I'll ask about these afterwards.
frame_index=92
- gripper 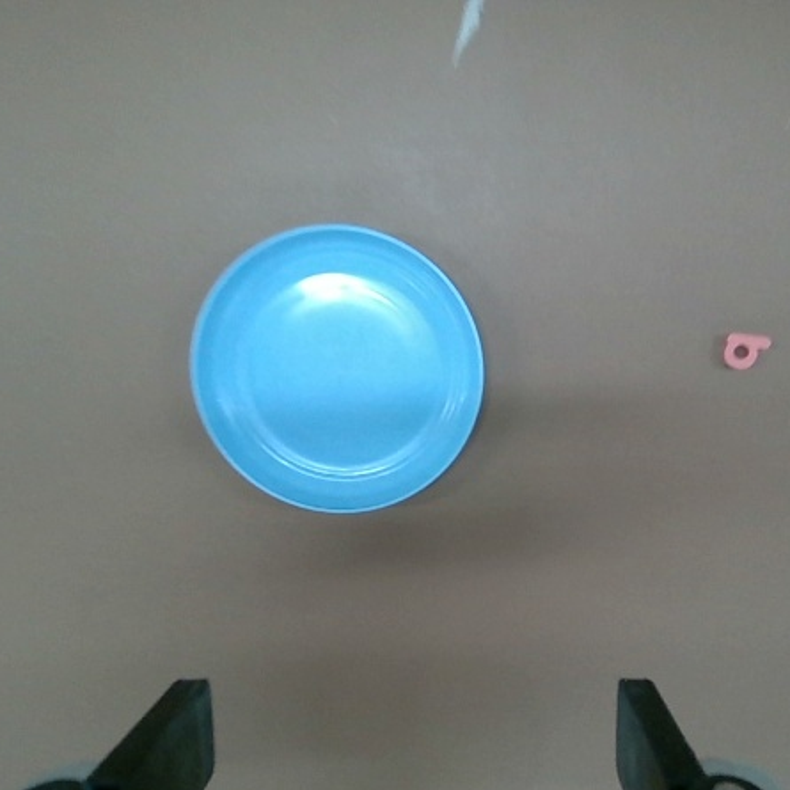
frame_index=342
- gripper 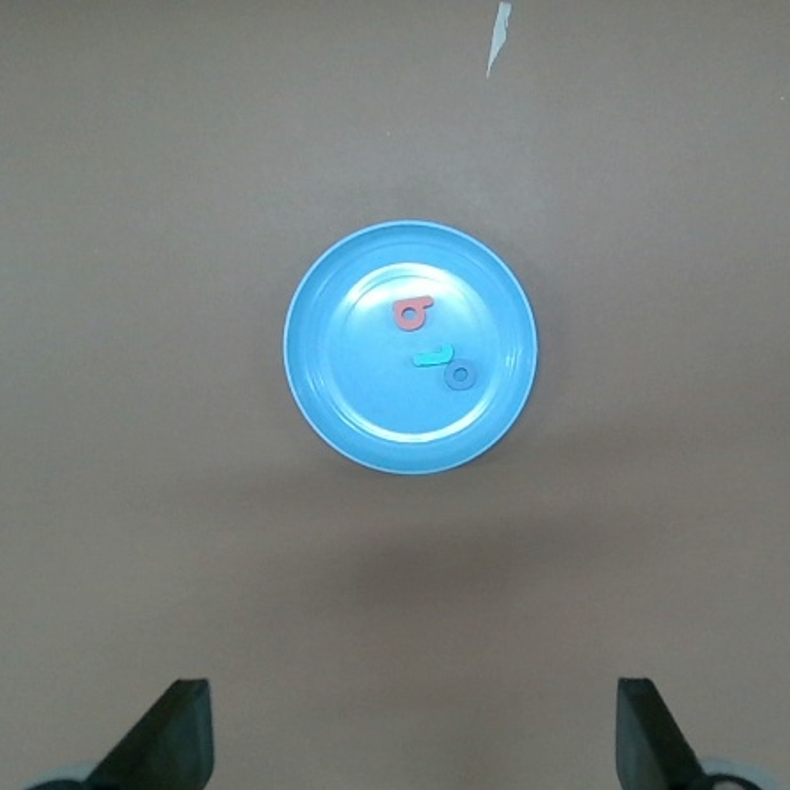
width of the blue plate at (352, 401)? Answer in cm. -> ~19.8 centimetres
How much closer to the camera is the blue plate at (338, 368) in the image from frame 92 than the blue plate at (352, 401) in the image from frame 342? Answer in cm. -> 7.4 centimetres
